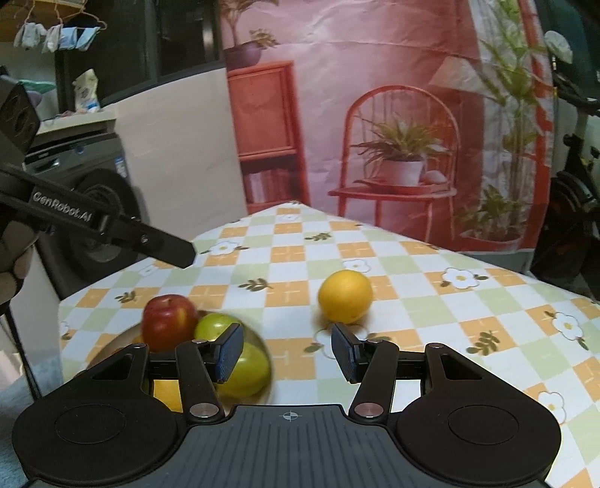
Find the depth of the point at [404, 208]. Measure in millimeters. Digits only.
864
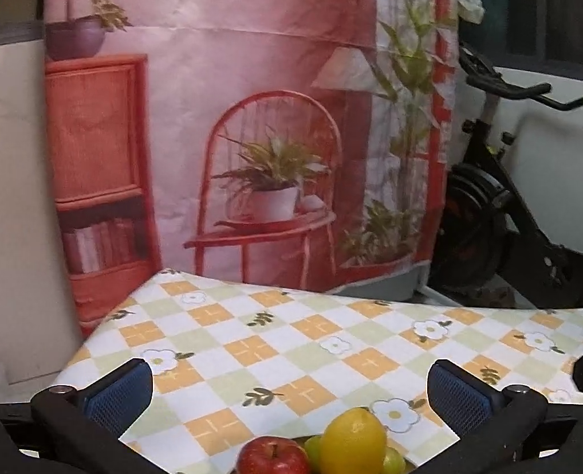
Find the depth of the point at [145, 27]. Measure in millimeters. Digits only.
766
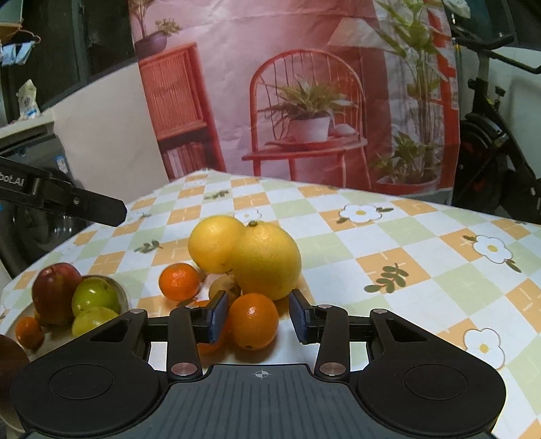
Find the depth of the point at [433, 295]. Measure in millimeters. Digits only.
168
